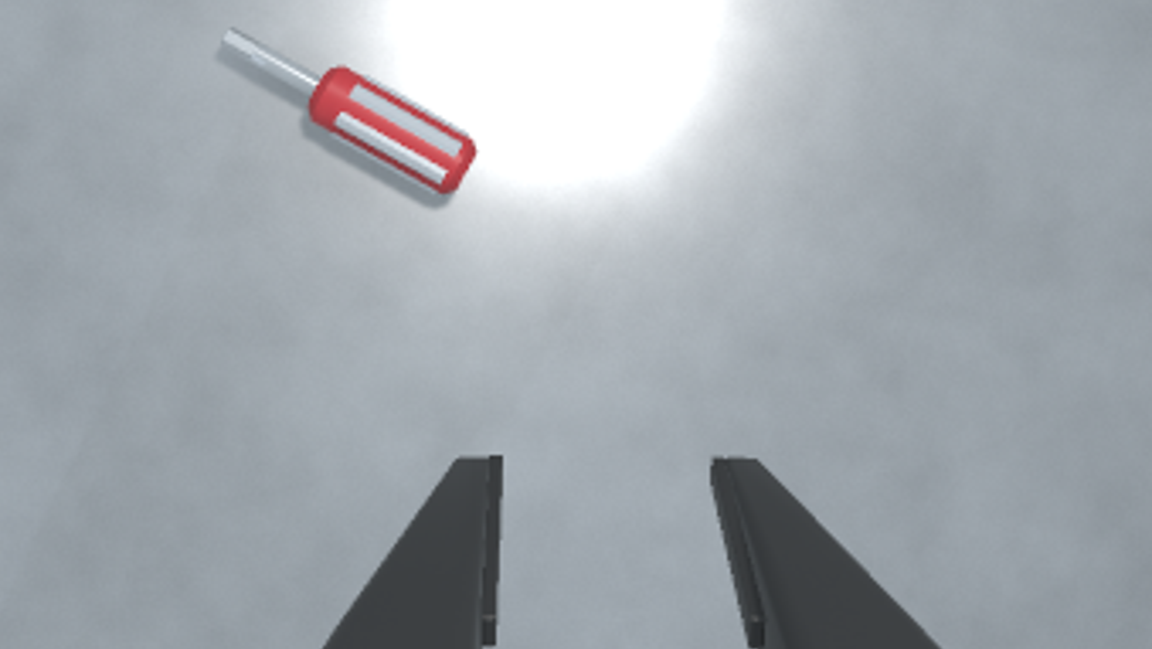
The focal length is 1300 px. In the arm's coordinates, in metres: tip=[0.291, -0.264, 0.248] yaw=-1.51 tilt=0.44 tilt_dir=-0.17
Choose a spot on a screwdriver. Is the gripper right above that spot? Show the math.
Screwdriver: at (372, 117)
Going straight down, the gripper lands at: (487, 370)
Offset right in the image ≈ -0.036 m
Offset up in the image ≈ 0.074 m
Image right, in the arm's axes = (cos(yaw), sin(yaw)) = (cos(-1.51), sin(-1.51)) = (0.061, -0.998)
Image up, in the arm's axes = (-sin(yaw), cos(yaw)) = (0.998, 0.061)
Move = offset right * image right + offset up * image up = -0.036 * (0.061, -0.998) + 0.074 * (0.998, 0.061) = (0.072, 0.040) m
Target = tip + move = (0.291, -0.264) + (0.072, 0.040) = (0.363, -0.224) m
Distance to move = sqrt(0.072^2 + 0.040^2) = 0.082 m
Lined up (within 0.02 m)? 0.082 >= 0.02, so no
